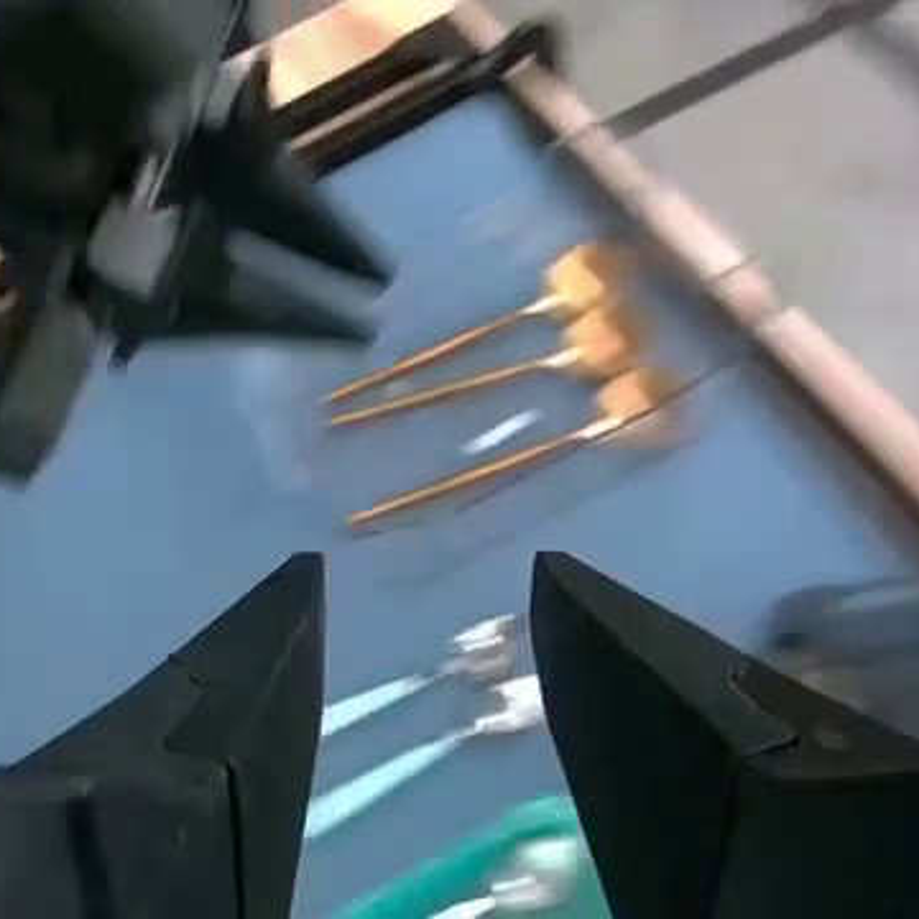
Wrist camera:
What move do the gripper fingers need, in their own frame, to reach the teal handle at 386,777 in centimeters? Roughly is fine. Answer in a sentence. I can touch the teal handle at 386,777 with my fingertips by moving 0 centimetres to the left, 25 centimetres down and 25 centimetres forward.
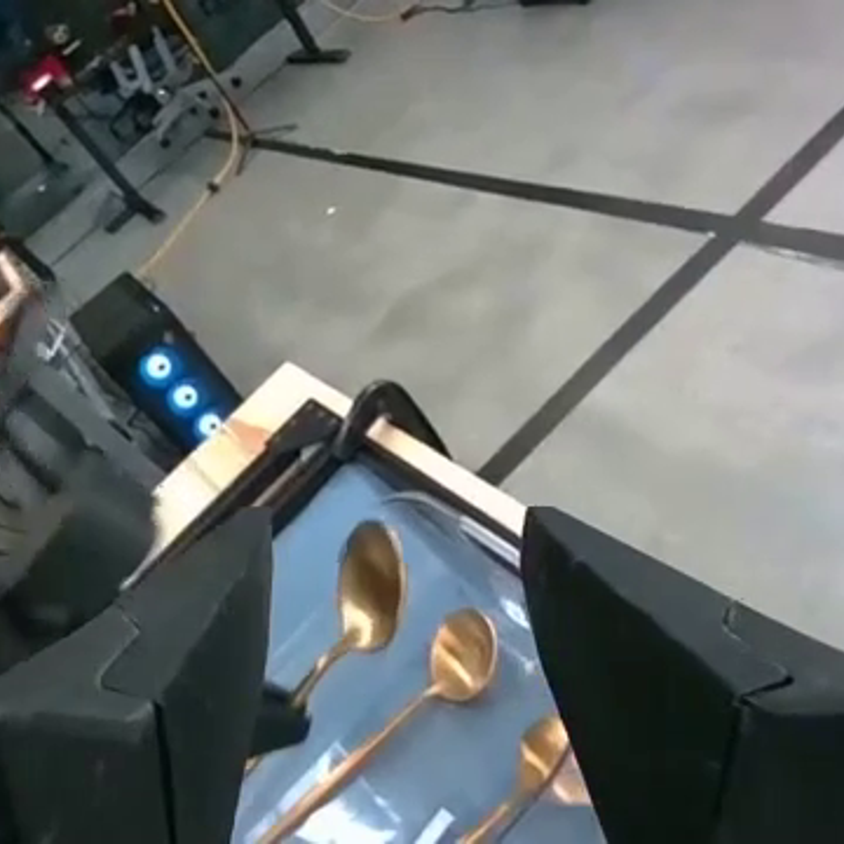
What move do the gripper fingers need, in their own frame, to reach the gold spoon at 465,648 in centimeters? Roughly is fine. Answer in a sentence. I can touch the gold spoon at 465,648 with my fingertips by moving 6 centimetres to the right, 23 centimetres down and 27 centimetres forward.
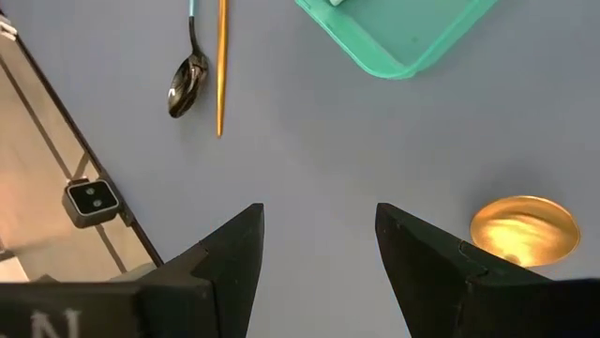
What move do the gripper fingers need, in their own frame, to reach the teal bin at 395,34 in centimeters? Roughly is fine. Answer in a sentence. I can touch the teal bin at 395,34 with my fingertips by moving 5 centimetres to the right, 7 centimetres up and 12 centimetres forward.
